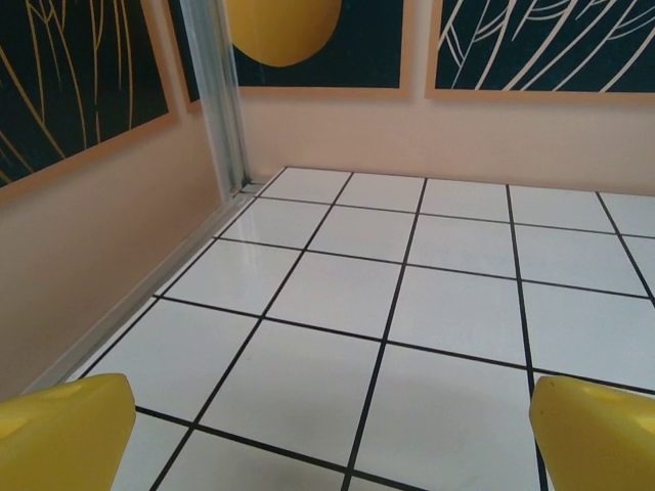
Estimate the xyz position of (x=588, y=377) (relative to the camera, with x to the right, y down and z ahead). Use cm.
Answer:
(17.3, 8.5, 26.2)

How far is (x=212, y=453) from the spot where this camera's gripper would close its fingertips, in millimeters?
176

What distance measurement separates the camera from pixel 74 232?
1.164ft

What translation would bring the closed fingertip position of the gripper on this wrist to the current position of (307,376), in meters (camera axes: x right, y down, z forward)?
(-0.014, 0.054, 0.181)

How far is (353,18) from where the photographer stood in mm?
463

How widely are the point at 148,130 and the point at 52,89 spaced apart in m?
0.114

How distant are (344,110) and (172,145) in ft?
0.716

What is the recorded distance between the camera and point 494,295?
335 mm

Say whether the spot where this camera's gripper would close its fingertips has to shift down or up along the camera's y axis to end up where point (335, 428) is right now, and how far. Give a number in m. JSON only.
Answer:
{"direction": "down", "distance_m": 0.074}

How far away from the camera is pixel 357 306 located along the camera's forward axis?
332 millimetres

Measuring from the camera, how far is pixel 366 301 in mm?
337

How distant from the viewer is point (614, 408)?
0.073m

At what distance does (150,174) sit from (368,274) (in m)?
0.268

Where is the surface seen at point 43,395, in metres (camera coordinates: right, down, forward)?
(-0.056, 0.029, 0.079)

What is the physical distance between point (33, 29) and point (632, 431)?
420 mm

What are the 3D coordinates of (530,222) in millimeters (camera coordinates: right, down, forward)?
(218, -27, 428)

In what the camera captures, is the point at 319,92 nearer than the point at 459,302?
No

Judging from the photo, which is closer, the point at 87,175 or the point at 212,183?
the point at 87,175

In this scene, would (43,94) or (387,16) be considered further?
(387,16)

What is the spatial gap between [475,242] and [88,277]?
14.50 inches

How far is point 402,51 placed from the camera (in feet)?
1.529

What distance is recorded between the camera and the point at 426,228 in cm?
42.9

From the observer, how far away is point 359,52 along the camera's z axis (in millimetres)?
480

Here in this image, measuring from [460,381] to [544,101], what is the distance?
350 millimetres

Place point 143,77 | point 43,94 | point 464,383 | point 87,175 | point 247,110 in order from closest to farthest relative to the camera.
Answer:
1. point 464,383
2. point 43,94
3. point 87,175
4. point 143,77
5. point 247,110

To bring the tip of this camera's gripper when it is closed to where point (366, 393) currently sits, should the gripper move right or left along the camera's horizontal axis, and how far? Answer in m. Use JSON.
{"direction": "right", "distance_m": 0.025}

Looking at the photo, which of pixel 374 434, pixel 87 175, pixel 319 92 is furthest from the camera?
pixel 319 92
